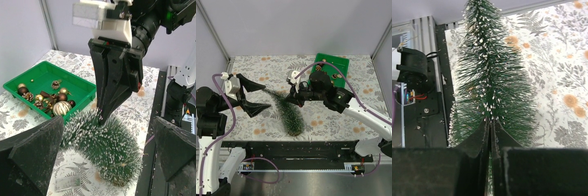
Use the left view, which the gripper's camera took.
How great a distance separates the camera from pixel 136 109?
2.229 ft

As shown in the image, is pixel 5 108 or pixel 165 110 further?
pixel 5 108

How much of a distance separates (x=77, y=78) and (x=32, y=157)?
679mm

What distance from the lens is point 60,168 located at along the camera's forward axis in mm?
527

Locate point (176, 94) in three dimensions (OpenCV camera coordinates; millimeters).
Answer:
(293, -15, 576)

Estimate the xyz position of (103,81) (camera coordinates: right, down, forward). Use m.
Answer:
(0.009, -0.025, 0.238)

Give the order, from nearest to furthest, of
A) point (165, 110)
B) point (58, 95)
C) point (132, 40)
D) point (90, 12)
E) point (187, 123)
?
point (90, 12) → point (132, 40) → point (187, 123) → point (165, 110) → point (58, 95)

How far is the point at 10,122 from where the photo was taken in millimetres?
674

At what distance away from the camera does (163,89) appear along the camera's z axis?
0.761m

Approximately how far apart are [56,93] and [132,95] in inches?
14.15

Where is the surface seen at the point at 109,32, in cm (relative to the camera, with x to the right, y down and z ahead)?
(1.5, -8.3, 20.2)

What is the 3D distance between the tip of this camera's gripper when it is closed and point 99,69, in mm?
104

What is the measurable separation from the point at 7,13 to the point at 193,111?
920 mm

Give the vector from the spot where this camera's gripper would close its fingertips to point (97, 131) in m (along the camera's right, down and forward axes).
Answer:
(-0.009, 0.031, 0.094)

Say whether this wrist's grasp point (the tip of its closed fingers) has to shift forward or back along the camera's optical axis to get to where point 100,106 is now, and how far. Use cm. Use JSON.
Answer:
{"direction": "forward", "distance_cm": 10.5}

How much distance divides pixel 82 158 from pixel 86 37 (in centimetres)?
69.5

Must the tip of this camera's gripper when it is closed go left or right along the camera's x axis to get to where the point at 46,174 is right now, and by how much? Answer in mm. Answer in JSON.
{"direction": "left", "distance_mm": 45}

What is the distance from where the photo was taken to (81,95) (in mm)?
751

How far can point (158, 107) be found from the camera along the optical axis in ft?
2.250

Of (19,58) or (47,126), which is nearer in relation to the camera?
(47,126)

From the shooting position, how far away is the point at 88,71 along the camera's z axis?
34.71 inches

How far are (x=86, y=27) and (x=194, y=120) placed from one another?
0.626 metres

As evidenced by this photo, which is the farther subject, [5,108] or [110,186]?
[5,108]

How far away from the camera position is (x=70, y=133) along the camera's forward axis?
224 millimetres

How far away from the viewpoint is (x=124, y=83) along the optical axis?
25.4 cm

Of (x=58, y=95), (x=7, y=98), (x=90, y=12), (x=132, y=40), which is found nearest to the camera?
(x=90, y=12)

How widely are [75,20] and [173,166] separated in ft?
0.561
